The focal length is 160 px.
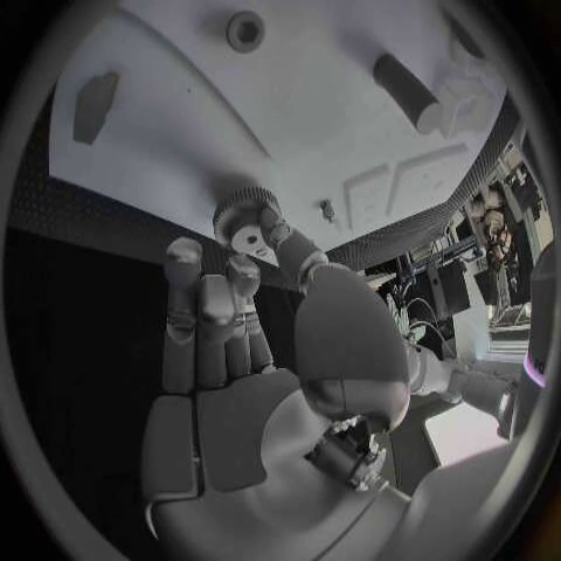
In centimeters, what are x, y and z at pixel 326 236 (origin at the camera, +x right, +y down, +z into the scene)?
(8.5, -5.9, 25.3)

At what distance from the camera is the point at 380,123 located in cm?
7.8

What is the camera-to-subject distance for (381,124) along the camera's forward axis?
0.079 metres

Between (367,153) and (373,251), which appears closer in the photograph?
(367,153)

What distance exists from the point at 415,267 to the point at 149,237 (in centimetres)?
142.3

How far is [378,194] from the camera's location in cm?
15.6

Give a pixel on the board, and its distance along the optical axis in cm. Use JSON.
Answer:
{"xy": [293, 130], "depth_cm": 7.9}

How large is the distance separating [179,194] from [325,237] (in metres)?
0.223

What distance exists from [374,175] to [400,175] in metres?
0.040

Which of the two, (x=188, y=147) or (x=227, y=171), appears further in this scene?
(x=227, y=171)

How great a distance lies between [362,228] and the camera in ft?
0.831

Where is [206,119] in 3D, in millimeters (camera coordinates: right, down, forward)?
(-41, -76, 68)

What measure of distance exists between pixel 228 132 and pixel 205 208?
71 millimetres

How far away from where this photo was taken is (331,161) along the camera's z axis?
0.116m

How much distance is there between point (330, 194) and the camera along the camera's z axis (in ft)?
0.513

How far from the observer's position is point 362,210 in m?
0.187

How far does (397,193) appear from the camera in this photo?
0.159 m

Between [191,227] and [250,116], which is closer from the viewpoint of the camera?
[250,116]
